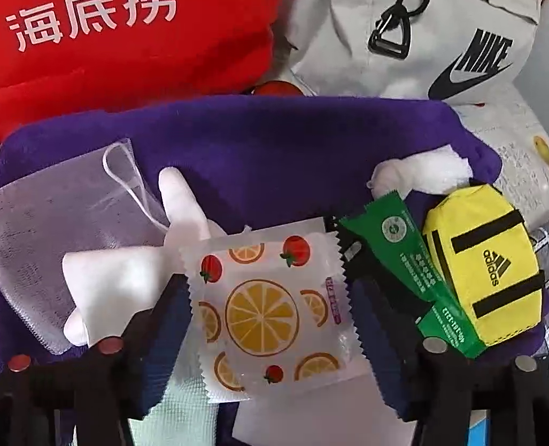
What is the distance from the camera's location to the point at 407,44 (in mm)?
189

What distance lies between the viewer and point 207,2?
0.472 ft

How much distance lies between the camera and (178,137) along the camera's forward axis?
0.183m

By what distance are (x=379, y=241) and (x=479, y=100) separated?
23.3 centimetres

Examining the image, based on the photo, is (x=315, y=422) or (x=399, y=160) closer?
(x=315, y=422)

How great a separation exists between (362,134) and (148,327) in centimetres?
18.7

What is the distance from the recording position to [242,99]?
0.188m

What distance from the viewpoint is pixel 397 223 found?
201mm

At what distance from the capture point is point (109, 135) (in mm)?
167

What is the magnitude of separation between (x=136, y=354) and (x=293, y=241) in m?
0.071

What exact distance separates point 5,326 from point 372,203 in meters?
0.222

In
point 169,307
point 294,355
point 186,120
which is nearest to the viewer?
point 169,307

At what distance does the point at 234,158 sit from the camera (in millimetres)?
199

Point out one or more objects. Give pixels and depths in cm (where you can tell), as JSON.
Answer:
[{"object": "white mesh pouch", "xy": [64, 223]}, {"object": "purple towel", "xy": [279, 137], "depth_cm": 20.3}, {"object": "white plush toy", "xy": [122, 269], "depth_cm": 10.9}, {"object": "green sachet", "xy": [407, 269], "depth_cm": 19.2}, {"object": "mint cloth", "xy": [176, 429], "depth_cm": 11.9}, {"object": "beige Nike waist bag", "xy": [428, 2], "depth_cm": 16.6}]

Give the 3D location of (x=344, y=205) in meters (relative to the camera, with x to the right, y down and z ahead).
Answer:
(0.045, -0.011, 0.207)

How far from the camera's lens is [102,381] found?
6.3 cm

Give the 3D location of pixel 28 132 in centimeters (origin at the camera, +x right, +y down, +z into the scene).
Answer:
(-14.6, -5.0, 14.9)

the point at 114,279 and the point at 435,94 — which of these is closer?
the point at 114,279
